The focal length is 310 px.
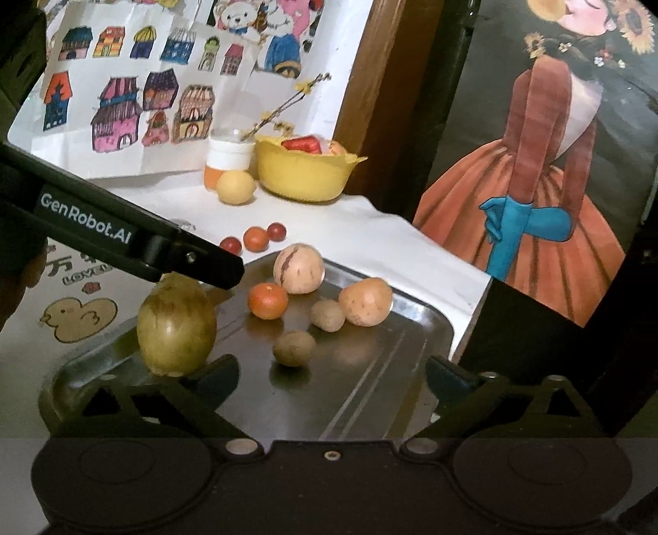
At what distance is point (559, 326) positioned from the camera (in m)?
0.686

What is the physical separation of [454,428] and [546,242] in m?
0.801

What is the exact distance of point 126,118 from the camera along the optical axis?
12.66 inches

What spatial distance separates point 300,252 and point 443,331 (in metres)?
0.156

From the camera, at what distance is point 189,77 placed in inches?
14.37

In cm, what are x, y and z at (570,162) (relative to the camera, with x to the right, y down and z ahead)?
(59.2, -30.2, 54.7)

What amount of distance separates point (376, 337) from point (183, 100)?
17.77 inches

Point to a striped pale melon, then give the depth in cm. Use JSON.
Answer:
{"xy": [298, 268], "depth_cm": 27.8}

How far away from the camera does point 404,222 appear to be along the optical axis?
604mm

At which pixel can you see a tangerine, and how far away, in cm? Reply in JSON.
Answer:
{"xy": [267, 300], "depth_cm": 24.0}

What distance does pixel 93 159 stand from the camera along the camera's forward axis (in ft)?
1.023

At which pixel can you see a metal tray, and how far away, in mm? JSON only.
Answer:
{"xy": [370, 370], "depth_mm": 227}

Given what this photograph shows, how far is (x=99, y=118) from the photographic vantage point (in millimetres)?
288

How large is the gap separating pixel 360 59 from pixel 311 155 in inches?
12.48

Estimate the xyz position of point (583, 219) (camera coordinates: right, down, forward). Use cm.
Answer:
(63.7, -16.4, 57.3)

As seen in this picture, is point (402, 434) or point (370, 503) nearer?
point (370, 503)

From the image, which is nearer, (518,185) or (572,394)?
(572,394)

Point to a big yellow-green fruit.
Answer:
[177,324]

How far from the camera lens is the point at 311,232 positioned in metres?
0.444

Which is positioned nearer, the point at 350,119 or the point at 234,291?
the point at 234,291

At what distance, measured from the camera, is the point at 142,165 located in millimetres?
382

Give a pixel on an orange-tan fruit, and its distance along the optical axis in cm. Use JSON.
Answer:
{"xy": [365, 301], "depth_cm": 25.1}
